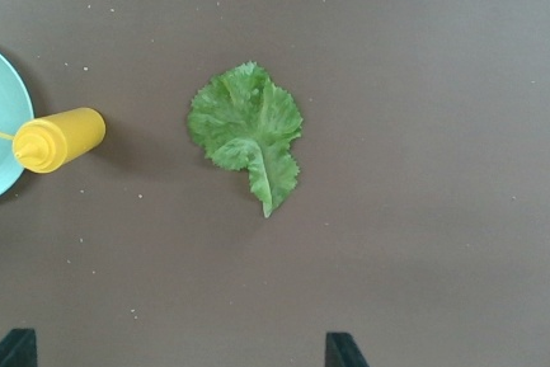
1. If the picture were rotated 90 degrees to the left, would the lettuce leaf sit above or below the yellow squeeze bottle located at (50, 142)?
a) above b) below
a
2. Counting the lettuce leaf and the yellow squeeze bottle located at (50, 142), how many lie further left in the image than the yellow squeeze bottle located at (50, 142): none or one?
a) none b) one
a
